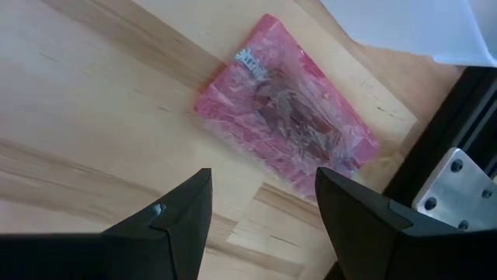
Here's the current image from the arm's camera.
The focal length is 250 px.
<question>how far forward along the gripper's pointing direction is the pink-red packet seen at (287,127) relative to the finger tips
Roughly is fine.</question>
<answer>Around 4 centimetres</answer>
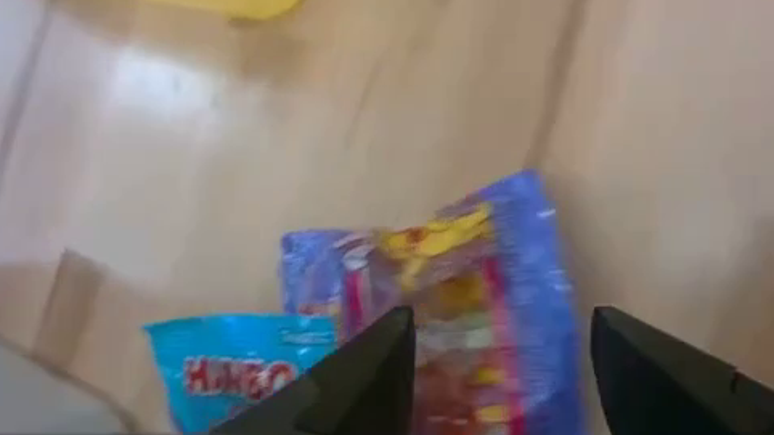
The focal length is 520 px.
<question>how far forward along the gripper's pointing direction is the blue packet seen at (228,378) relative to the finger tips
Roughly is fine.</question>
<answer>Around 3 centimetres</answer>
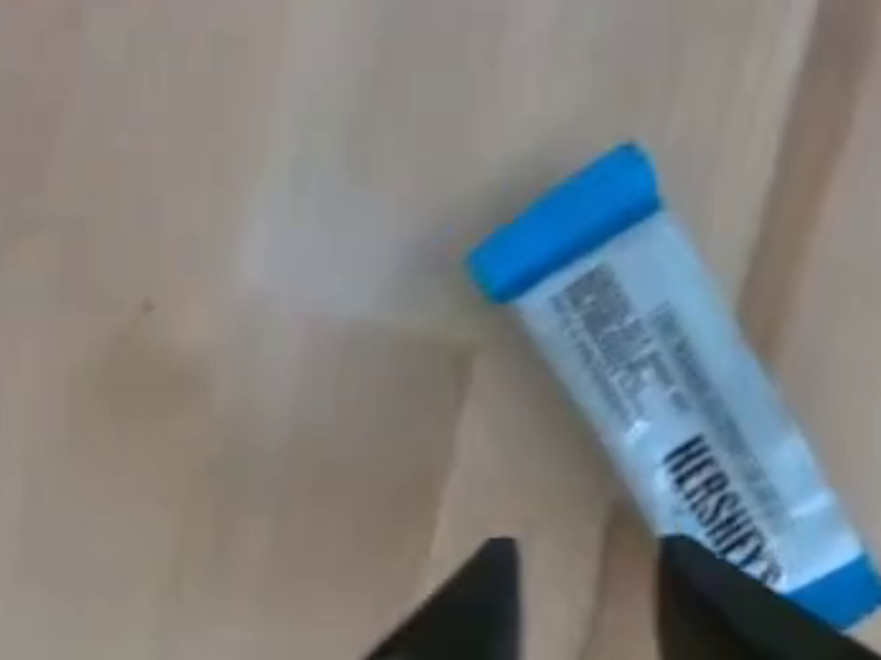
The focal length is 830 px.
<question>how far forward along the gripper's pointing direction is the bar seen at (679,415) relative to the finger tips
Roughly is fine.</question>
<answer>Around 4 centimetres</answer>
